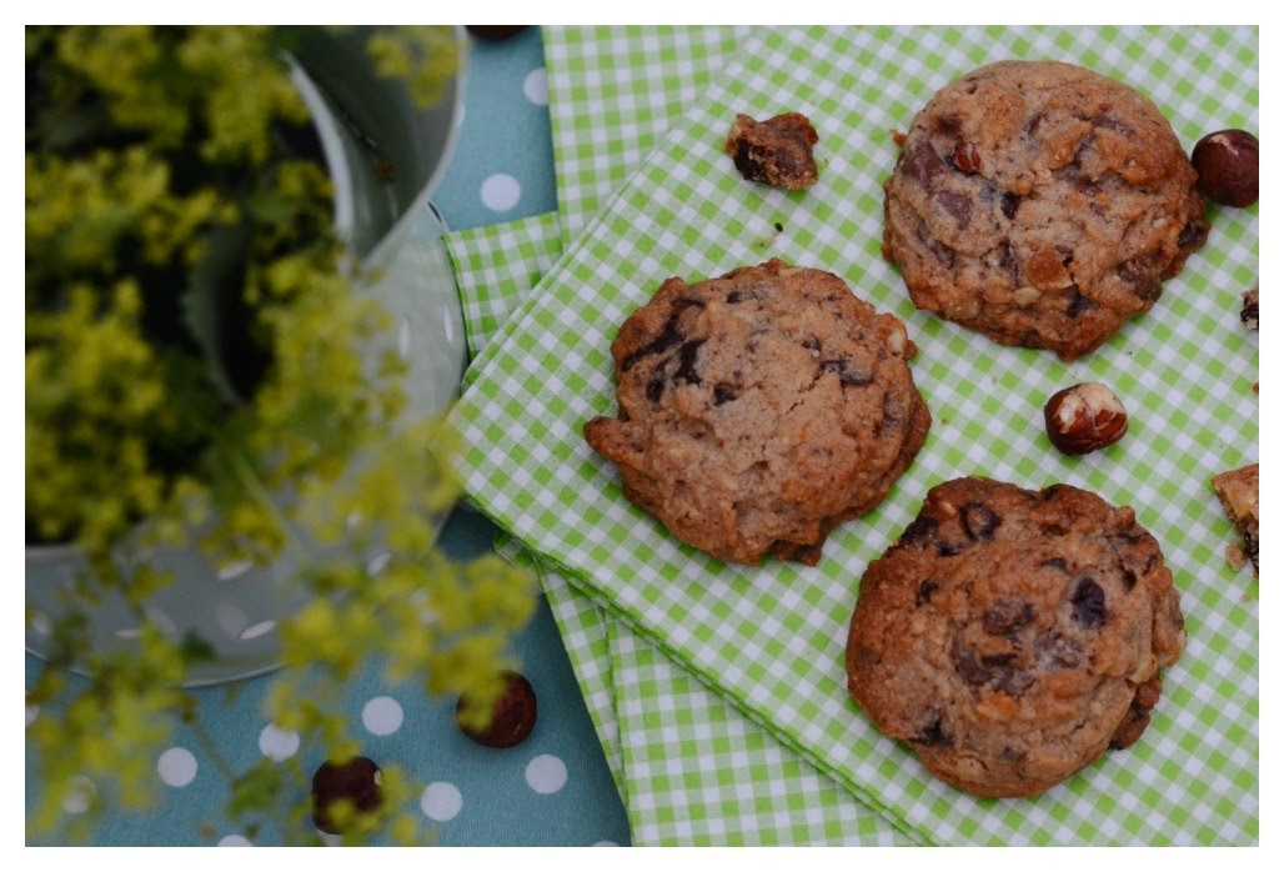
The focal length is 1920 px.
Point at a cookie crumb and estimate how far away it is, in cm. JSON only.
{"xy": [1240, 506], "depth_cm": 40.1}
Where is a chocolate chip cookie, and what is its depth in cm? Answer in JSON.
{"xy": [762, 411], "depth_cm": 39.3}
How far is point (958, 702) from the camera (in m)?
0.39
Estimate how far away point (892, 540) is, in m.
0.41
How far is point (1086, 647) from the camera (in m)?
0.39
